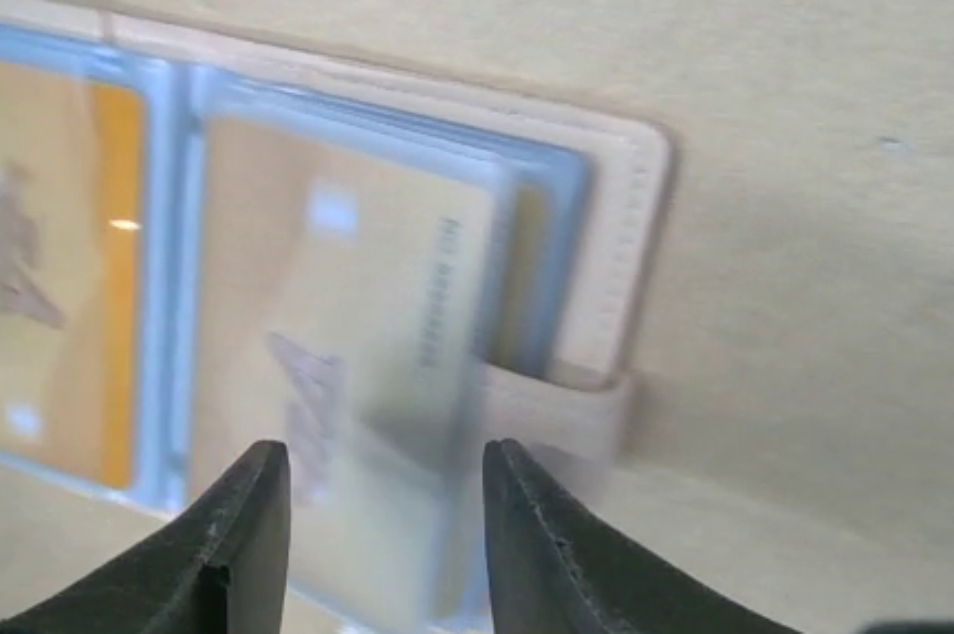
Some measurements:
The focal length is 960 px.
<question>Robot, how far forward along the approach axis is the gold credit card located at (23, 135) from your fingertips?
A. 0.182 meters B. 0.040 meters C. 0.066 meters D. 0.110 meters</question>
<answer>C.</answer>
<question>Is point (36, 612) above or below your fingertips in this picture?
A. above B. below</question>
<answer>B.</answer>
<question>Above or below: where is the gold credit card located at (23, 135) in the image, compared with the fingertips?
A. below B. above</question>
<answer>B.</answer>
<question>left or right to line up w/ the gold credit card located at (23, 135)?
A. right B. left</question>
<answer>B.</answer>
